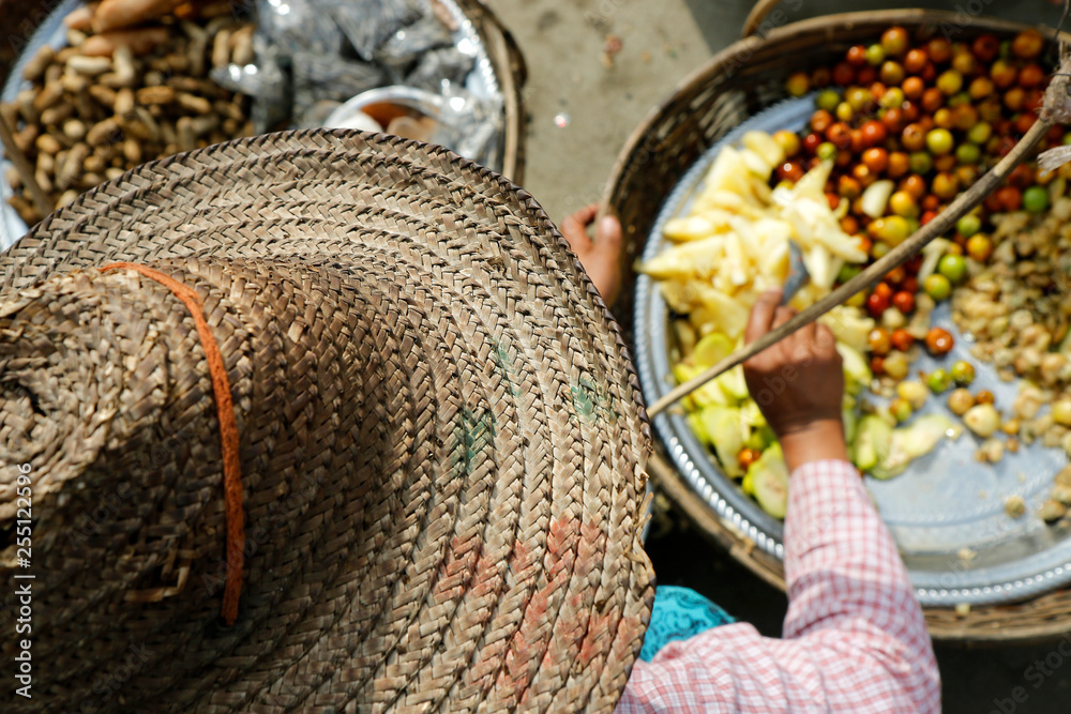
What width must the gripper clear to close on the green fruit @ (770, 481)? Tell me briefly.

Best guess: 3.8 cm.

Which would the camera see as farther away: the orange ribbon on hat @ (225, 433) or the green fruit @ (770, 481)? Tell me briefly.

The green fruit.

